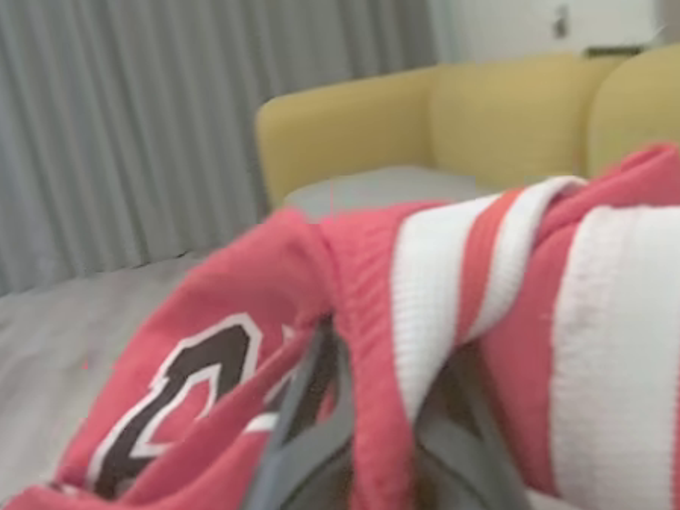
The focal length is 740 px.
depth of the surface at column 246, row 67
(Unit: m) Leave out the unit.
3.46
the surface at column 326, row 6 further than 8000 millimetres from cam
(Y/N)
N.
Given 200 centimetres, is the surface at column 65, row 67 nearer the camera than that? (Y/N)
N.
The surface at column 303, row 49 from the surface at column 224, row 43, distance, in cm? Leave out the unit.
36
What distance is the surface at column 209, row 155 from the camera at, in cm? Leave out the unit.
351
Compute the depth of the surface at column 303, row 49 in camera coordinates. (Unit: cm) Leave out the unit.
348
